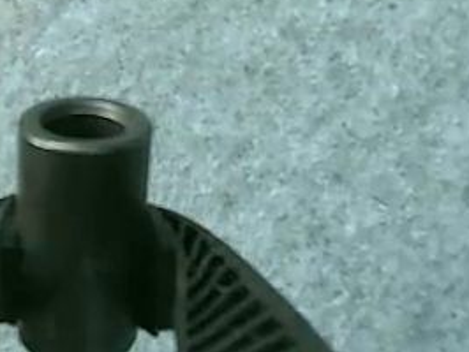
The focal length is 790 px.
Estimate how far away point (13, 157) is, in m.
0.19
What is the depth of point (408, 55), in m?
0.16
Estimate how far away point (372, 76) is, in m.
0.17
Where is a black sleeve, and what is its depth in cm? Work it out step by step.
Pixel: (85, 161)
Opposite edges: (16, 232), (154, 232)
Apparent size = 154 - 16 = 138 px
Physical size: about 2.0 cm
Distance = focal length * physical size / apparent size = 790 * 2.0 / 138 = 11.4 cm
